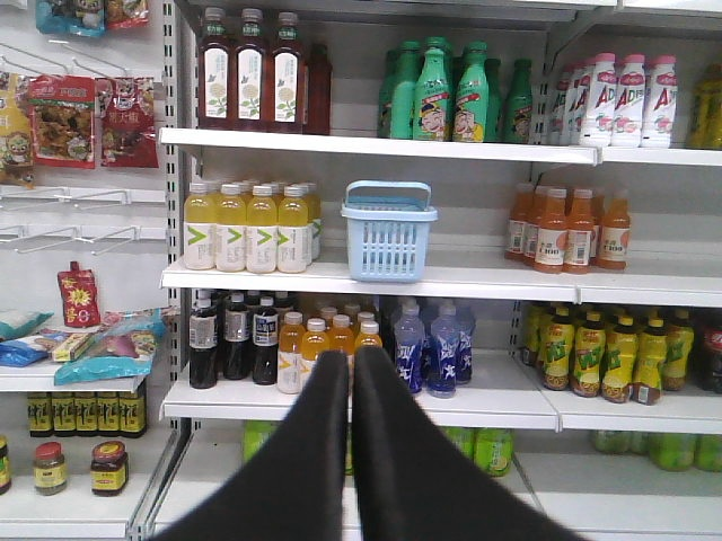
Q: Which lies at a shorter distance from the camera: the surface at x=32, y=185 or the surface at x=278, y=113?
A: The surface at x=278, y=113.
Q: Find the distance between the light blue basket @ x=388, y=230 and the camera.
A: 1.11 m.
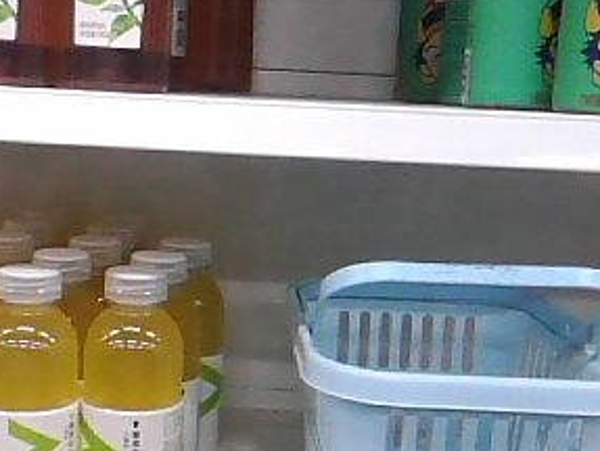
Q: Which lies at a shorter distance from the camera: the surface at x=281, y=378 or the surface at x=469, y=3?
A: The surface at x=469, y=3.
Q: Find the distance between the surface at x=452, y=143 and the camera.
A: 0.58 m.
